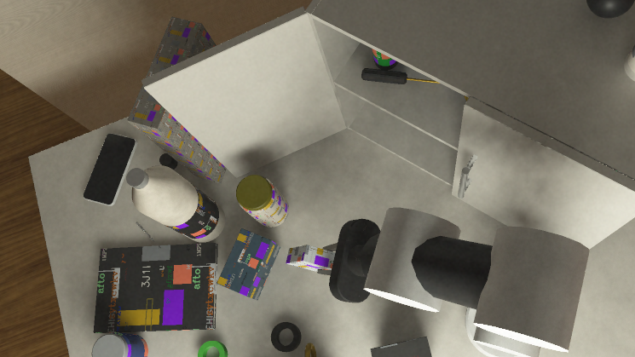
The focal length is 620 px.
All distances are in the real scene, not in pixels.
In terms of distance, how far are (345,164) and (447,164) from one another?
200 mm

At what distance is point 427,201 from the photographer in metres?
1.187

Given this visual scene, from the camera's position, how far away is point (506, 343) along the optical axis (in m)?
0.891

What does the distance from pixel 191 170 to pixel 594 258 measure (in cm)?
78.0

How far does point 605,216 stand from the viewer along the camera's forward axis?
82.1cm

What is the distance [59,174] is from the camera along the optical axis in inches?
52.79

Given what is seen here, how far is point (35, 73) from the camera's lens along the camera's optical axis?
1479mm

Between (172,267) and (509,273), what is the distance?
0.774 m

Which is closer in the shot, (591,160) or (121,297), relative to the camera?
(591,160)

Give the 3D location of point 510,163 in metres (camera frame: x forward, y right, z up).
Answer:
(0.854, 0.269, 0.021)

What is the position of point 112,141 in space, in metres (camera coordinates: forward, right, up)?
(1.332, -0.439, 0.078)

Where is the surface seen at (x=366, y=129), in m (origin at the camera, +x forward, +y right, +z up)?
(1.240, 0.098, 0.100)

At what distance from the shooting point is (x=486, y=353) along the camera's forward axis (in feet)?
3.477

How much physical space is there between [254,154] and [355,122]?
0.707 feet

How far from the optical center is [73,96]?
1615mm

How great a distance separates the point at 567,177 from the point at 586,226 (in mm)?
155

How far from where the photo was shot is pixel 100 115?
173.8 centimetres

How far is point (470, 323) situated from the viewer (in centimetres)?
107.6

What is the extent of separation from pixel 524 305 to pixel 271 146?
684 mm
